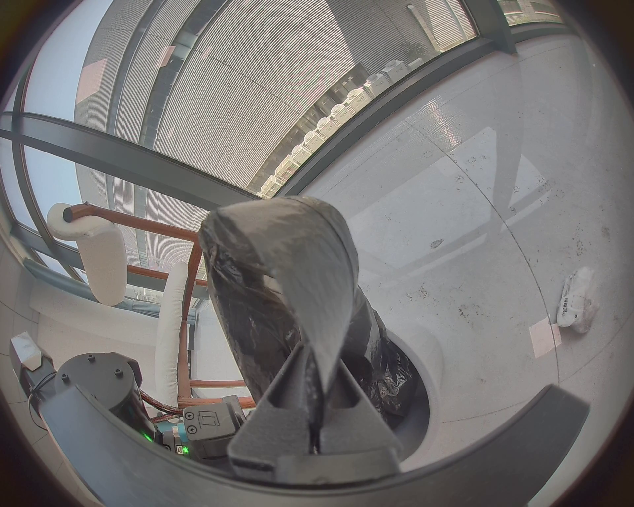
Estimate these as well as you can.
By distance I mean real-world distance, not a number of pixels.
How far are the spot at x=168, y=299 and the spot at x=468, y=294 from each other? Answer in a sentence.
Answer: That's roughly 61 cm.
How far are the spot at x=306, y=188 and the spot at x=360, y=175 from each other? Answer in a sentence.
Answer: That's roughly 32 cm.
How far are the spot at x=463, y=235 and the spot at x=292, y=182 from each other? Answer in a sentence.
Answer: That's roughly 76 cm.
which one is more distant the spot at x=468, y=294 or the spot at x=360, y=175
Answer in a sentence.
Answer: I think the spot at x=360, y=175.
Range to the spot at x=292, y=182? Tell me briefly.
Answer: 82 cm, roughly.
